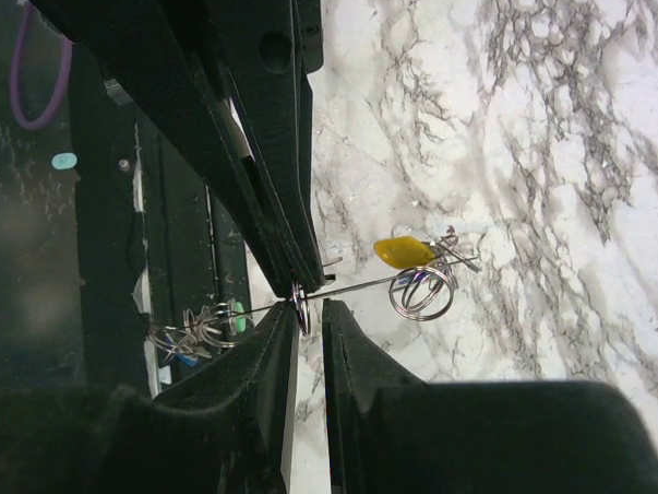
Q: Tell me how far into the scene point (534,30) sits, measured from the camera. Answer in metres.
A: Roughly 0.490 m
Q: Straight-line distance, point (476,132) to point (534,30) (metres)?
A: Roughly 0.151 m
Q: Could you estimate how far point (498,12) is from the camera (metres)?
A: Roughly 0.489 m
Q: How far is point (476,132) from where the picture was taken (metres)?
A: Roughly 0.461 m
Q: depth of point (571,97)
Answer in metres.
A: Roughly 0.480 m
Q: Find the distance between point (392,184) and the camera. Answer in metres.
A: Roughly 0.443 m
